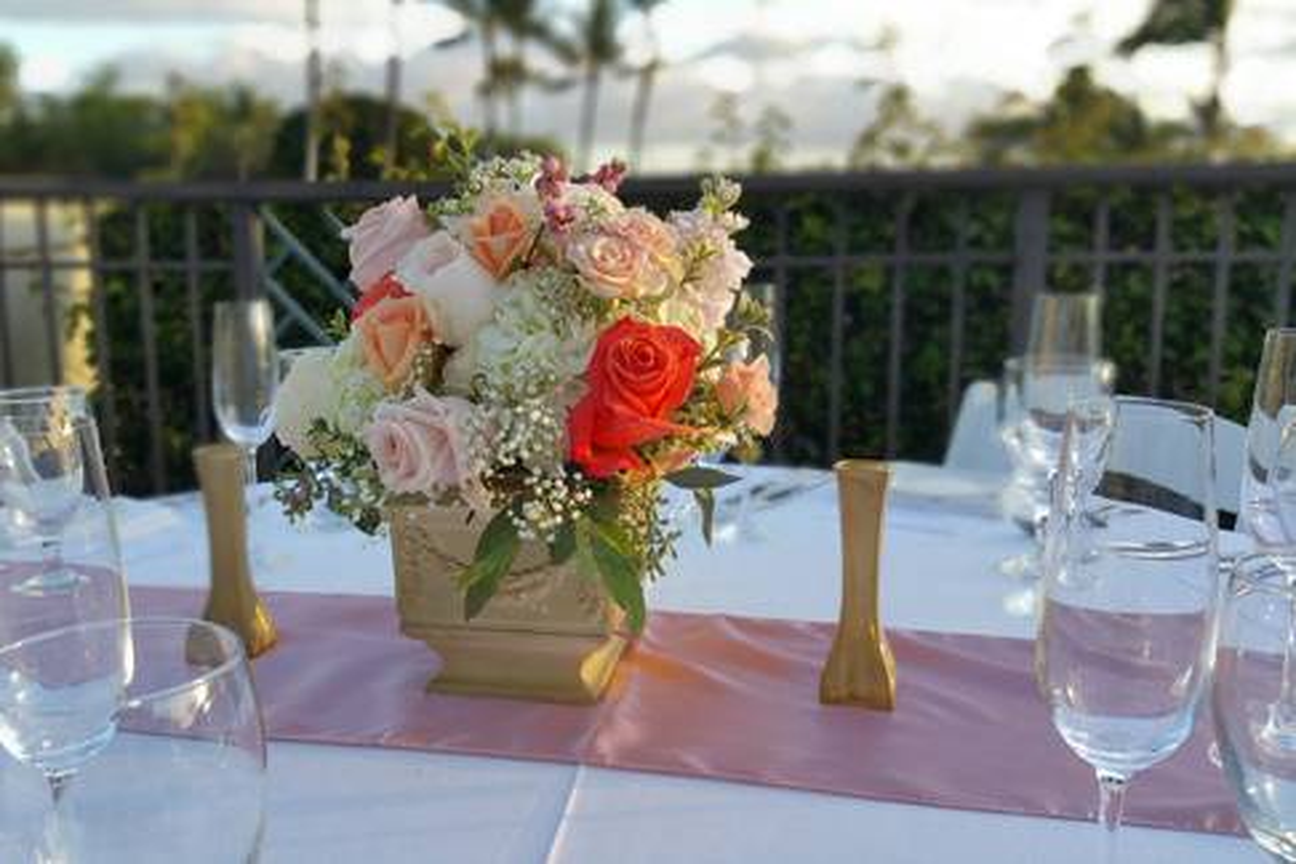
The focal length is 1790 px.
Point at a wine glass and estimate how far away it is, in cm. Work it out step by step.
Pixel: (1044, 436)
Edge pixels: (1020, 609), (1062, 356)
Apparent size = √((1062 − 1020)² + (609 − 356)²) = 256 px
Real size ≈ 21.3 cm
Distance from the camera = focal length × real size ÷ apparent size = 1790 × 21.3 ÷ 256 = 148.9 cm
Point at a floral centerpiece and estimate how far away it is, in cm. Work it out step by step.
Pixel: (532, 374)
Edge pixels: (281, 438), (766, 316)
Apparent size = √((766 − 281)² + (438 − 316)²) = 500 px
Real size ≈ 30.1 cm
Distance from the camera = focal length × real size ÷ apparent size = 1790 × 30.1 ÷ 500 = 107.8 cm
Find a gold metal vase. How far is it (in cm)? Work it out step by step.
Pixel: (516, 622)
Edge pixels: (393, 550), (609, 678)
Apparent size = √((609 − 393)² + (678 − 550)²) = 251 px
Real size ≈ 16.0 cm
Distance from the camera = focal length × real size ÷ apparent size = 1790 × 16.0 ÷ 251 = 114.1 cm
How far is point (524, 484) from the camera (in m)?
1.073
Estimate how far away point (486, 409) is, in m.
1.048
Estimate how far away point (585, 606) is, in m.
1.128
